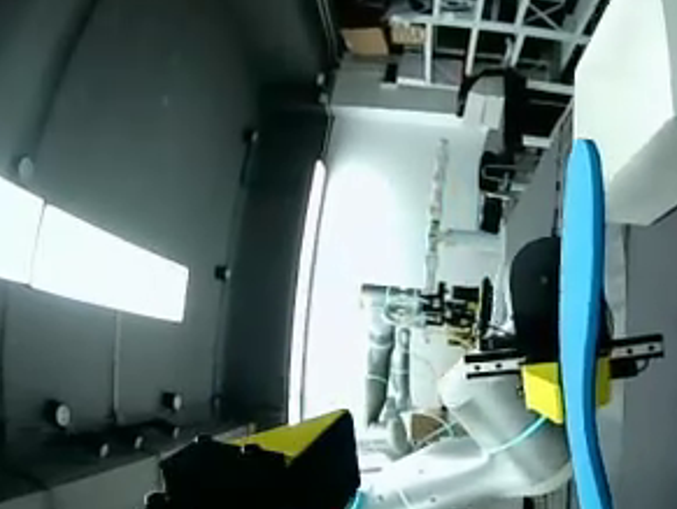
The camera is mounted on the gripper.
Which is closer to where the photo was taken from, point (240, 396) or point (173, 63)? Answer in a sentence.
Of point (173, 63) and point (240, 396), the one nearer the lens is point (173, 63).
In terms of distance to the camera, which is greater: point (191, 87) or point (626, 307)? Answer in a sentence.
Ranking point (191, 87) and point (626, 307) by depth, the farther comes out as point (191, 87).
Tell me the distance from the viewpoint to point (464, 196). I need it in m. Answer in a sentence.
The distance between the lens and point (464, 196) is 4.44 meters.
Is it point (452, 68) or point (117, 156) that's closer to the camera? Answer in a sentence.
Looking at point (452, 68) and point (117, 156), what sits nearer the lens is point (117, 156).
